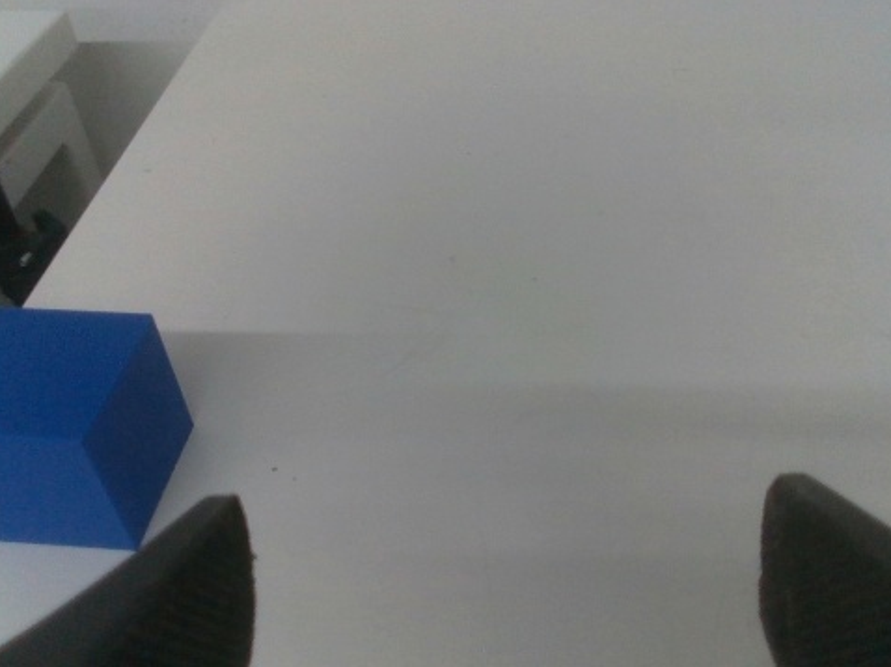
[request] Which side should I shove the blue cube at pixel (49, 425) from, left or right, so it slides out of the frame across the closer side edge?
[reply] Right
[request] Would a camera move just long enough to touch the blue cube at pixel (49, 425) be too short to touch the dark pole at pixel (21, 250)?
[reply] Yes
[request] If the robot grabbed at the view's centre and missed the dark pole at pixel (21, 250), which way should the next attempt move, right or left?
[reply] Left
